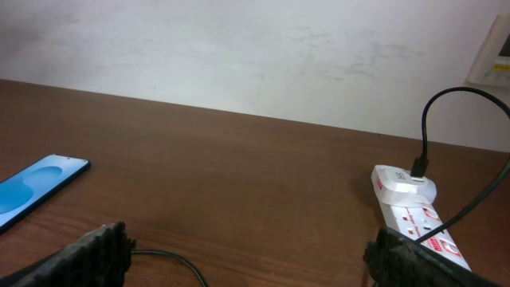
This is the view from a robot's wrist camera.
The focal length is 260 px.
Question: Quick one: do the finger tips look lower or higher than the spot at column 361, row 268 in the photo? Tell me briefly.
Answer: In the photo, the finger tips appear higher than the spot at column 361, row 268.

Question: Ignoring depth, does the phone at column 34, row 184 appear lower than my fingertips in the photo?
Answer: No.

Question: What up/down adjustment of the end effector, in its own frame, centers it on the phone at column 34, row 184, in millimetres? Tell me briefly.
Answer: Move the gripper 126mm down.

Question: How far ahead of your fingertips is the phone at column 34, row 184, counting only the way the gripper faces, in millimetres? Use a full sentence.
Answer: Moving straight along its axis, the tool tip reaches the level of the phone at column 34, row 184 after 220mm.

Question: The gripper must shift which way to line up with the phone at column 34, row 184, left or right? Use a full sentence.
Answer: In this image, the phone at column 34, row 184 sits on the gripper's left.

